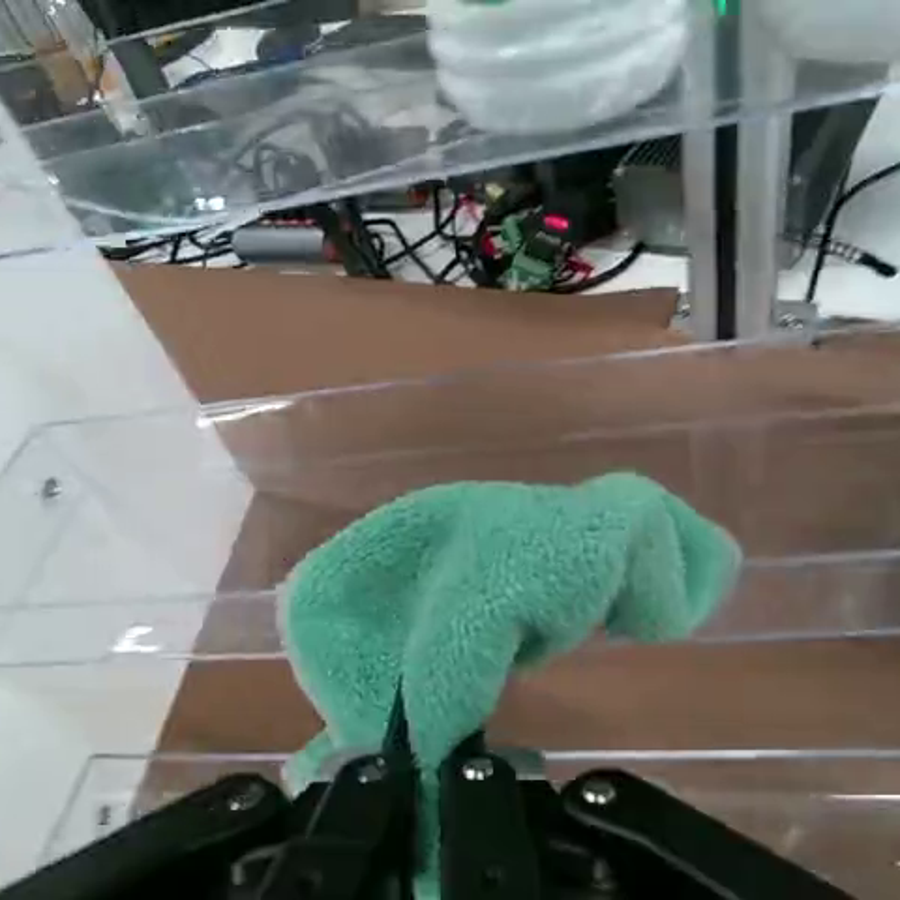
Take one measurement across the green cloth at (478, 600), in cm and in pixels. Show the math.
Physical span ≈ 8.2 cm
Opposite edges: (309, 693), (673, 495)
Span in pixels = √((673 - 309)² + (693 - 495)²) = 414 px
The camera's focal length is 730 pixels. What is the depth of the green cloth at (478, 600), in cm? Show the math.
Depth = focal length · physical span / span in pixels = 730 · 8.2 / 414 = 14.5 cm
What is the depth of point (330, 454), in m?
0.402
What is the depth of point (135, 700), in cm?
29.0
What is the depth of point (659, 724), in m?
0.261
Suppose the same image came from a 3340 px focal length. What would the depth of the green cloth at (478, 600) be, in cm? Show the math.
Depth = focal length · physical span / span in pixels = 3340 · 8.2 / 414 = 66.2 cm
